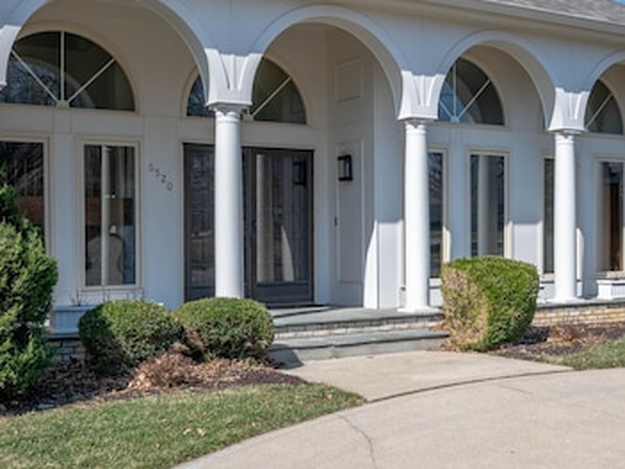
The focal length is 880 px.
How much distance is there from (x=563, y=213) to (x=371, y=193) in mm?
2767

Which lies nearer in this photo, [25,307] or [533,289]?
[25,307]

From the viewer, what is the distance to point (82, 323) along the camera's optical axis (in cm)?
853

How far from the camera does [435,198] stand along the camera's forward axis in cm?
1278

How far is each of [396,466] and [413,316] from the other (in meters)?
5.59

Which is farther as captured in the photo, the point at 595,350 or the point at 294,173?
the point at 294,173

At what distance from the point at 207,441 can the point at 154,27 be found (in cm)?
713

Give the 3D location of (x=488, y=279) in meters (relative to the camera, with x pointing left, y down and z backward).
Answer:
(-2.02, 0.51, -10.00)

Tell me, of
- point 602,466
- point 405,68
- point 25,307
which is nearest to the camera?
point 602,466

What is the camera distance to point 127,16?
1152 cm

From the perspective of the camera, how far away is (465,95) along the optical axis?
13227 millimetres

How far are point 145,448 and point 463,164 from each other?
8.16m

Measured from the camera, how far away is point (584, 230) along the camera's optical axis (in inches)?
556

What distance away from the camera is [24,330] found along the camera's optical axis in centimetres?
724

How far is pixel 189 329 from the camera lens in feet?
28.7

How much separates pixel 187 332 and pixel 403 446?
3.40 meters

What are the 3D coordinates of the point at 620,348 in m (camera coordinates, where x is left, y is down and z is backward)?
(-3.56, 1.32, -9.95)

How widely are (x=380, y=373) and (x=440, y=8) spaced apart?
5087 millimetres

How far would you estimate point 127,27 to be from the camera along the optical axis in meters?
11.5

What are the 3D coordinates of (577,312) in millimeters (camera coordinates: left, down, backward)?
(-3804, 1125, -12408)

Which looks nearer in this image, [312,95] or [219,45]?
[219,45]

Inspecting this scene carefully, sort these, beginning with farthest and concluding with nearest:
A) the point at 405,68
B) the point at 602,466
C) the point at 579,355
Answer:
the point at 405,68, the point at 579,355, the point at 602,466

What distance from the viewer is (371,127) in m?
12.2
